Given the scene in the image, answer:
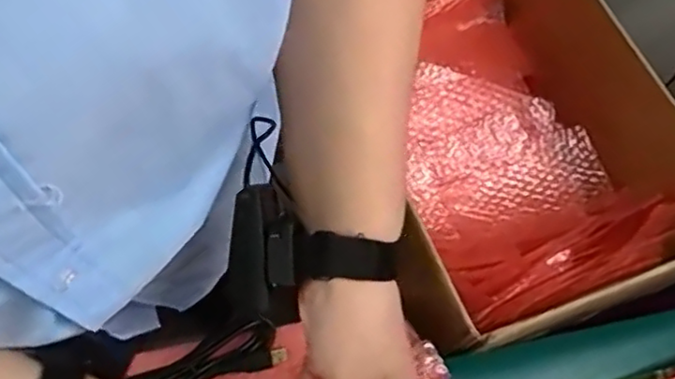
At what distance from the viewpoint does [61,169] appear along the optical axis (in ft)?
0.643

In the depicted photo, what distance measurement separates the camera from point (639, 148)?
2.270ft

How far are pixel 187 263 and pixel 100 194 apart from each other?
224 millimetres

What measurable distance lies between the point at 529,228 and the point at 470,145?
11.1 centimetres

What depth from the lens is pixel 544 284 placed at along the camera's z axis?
2.051 ft

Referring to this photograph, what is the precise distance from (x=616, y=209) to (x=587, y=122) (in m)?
0.103

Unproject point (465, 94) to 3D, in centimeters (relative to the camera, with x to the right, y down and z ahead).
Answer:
(14.1, -10.6, 73.7)

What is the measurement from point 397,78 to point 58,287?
0.199 metres

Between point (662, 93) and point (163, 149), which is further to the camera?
point (662, 93)

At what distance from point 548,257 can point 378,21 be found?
1.292 ft

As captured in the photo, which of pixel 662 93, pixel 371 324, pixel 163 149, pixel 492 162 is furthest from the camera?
pixel 492 162

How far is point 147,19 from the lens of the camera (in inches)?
6.99

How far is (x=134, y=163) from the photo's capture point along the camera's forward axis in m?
0.239

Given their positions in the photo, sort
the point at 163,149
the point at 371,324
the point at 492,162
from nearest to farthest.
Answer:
the point at 163,149, the point at 371,324, the point at 492,162

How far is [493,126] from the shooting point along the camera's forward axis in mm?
738

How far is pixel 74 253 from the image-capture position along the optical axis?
252mm

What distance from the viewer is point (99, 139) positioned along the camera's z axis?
0.203m

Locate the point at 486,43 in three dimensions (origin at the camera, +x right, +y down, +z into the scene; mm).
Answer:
(190, -190, 856)

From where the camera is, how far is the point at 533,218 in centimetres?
72.3

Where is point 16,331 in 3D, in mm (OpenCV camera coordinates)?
(-147, 65, 276)

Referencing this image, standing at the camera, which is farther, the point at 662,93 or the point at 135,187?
the point at 662,93

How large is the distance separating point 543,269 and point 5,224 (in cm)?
54.4
